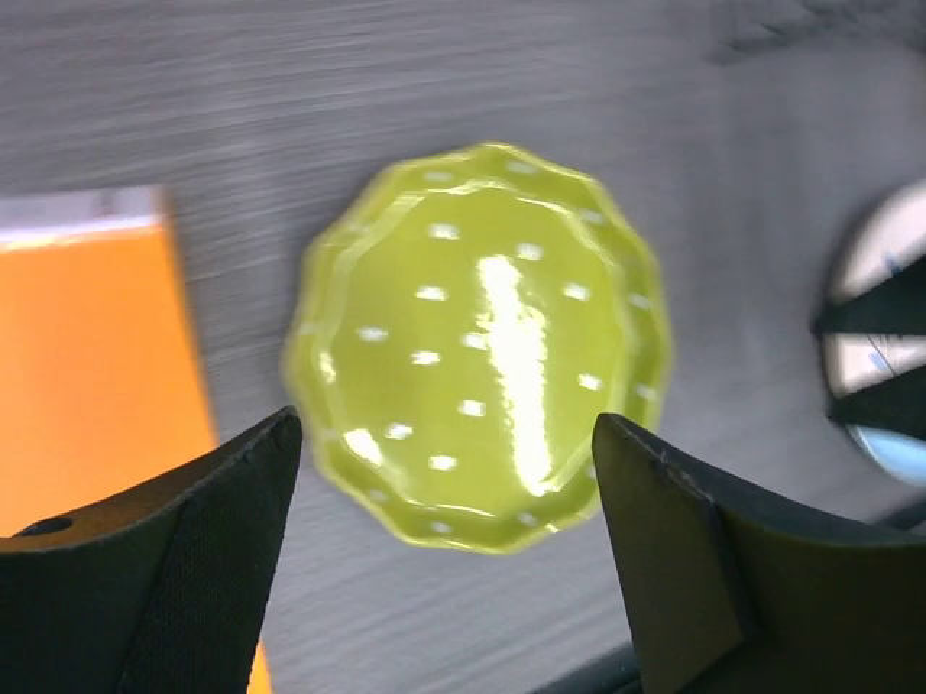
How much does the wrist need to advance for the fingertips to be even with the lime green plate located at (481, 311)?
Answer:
11.4 cm
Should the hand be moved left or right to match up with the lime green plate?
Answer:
right
